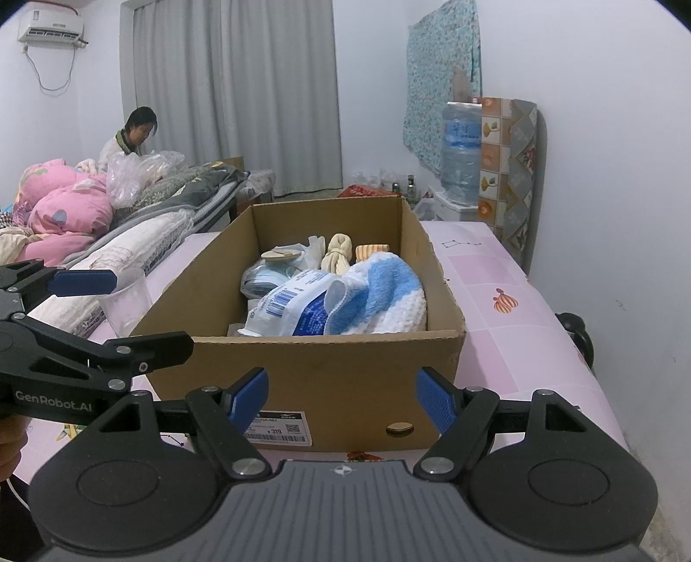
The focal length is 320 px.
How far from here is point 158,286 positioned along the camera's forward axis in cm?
50.4

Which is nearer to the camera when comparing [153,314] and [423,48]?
[153,314]

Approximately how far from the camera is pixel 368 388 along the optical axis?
0.641 feet

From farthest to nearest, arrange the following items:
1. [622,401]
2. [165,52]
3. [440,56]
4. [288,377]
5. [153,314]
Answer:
1. [165,52]
2. [440,56]
3. [622,401]
4. [153,314]
5. [288,377]

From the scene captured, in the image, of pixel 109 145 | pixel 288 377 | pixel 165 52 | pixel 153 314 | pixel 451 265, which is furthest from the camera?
pixel 165 52

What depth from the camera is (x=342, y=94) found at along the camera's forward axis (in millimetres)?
2448

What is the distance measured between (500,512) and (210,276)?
1.201ft

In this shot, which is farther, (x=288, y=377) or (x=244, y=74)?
(x=244, y=74)

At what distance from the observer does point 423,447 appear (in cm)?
22.5

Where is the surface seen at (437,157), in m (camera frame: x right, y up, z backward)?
(0.576, 0.930, -1.945)

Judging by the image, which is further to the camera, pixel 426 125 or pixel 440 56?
pixel 426 125

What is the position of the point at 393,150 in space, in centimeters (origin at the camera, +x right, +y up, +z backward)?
(38.1, 128.6, -260.2)

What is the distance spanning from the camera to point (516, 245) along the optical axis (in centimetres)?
105.8

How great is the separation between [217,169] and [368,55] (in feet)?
6.80

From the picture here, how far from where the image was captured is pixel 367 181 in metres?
2.73

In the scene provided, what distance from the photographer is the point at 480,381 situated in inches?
10.53

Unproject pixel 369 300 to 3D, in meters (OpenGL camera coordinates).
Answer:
(0.018, 0.000, -0.284)

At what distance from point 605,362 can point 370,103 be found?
262.5 centimetres

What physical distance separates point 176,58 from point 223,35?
48.1 centimetres

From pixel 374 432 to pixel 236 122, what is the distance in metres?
2.98

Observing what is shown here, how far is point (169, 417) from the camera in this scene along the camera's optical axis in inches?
3.06

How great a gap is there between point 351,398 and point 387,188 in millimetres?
2476

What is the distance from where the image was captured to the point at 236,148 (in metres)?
2.56
